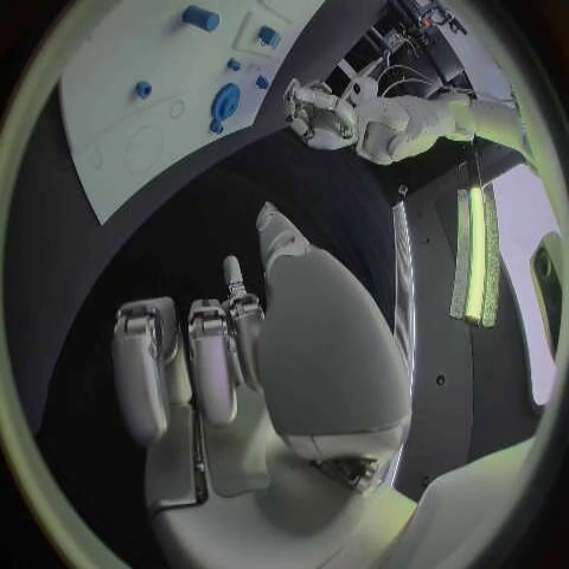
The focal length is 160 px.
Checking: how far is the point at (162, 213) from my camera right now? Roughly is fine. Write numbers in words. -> two hundred eighty-one millimetres
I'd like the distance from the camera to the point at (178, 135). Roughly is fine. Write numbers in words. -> one hundred eighty-two millimetres
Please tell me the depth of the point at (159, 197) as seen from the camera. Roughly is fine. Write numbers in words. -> two hundred fifty-six millimetres
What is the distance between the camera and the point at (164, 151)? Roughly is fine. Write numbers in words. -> one hundred seventy-seven millimetres
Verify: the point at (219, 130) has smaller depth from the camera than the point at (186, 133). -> no
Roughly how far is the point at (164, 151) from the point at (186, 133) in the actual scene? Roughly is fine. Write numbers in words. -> forty-six millimetres
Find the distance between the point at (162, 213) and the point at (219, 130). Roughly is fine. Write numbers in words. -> one hundred eighty-four millimetres
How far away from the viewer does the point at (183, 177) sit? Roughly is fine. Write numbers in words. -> two hundred ninety-three millimetres
